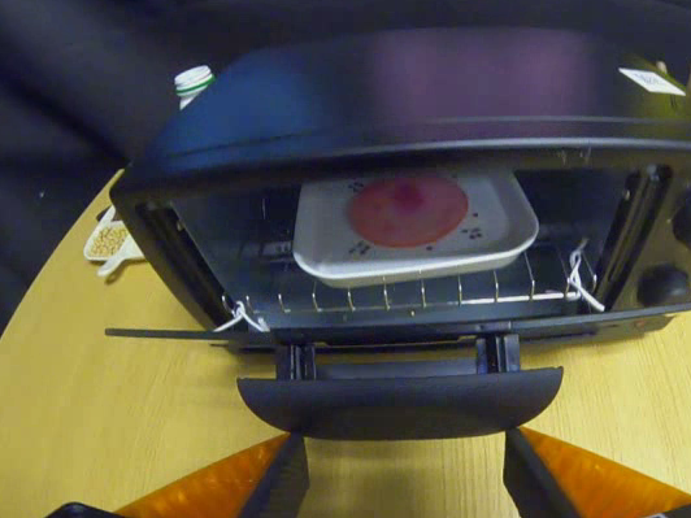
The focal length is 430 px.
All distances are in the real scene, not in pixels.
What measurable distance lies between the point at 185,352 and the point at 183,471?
115 millimetres

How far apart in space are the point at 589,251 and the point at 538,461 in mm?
169

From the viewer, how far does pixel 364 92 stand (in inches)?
7.64

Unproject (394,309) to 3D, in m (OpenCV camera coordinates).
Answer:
(0.028, 0.034, 0.245)

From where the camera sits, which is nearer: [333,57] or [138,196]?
[138,196]

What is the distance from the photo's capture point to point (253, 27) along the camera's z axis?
59.4 centimetres

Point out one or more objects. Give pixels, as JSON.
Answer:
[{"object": "toaster oven", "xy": [447, 173]}]

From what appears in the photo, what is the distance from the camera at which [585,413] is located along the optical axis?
0.22 m

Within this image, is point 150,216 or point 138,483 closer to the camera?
point 150,216

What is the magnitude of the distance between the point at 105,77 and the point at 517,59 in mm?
738

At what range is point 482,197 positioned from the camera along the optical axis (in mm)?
279

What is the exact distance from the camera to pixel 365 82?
8.06 inches

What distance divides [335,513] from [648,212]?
10.18 inches

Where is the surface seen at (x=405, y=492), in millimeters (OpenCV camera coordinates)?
(31, 160, 216)

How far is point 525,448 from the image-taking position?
4.65 inches

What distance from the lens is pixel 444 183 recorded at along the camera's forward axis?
297 mm

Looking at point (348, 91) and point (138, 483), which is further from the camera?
point (138, 483)

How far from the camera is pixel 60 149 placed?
66.9cm
